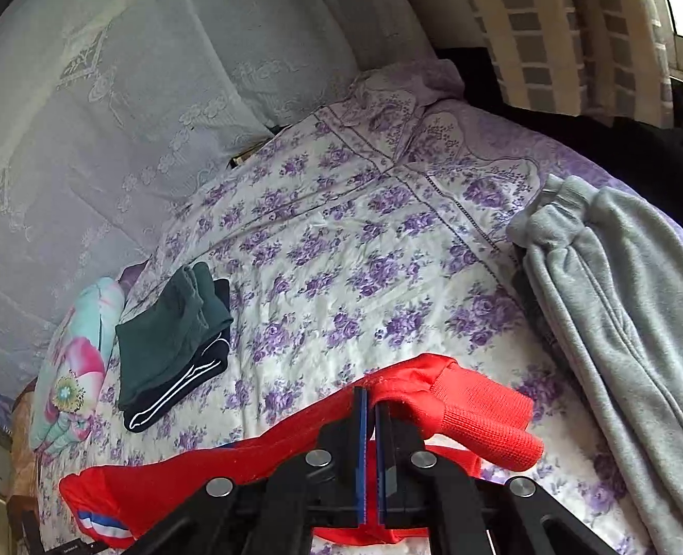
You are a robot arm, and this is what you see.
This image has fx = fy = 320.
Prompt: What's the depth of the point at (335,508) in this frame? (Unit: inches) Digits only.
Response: 2.3

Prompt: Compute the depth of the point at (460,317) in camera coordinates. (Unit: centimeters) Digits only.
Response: 29.5

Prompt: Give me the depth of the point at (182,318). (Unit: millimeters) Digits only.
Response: 389

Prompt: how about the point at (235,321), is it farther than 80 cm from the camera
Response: nope

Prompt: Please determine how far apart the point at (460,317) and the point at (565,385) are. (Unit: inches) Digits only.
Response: 4.9

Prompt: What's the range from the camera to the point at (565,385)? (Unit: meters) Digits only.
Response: 0.198

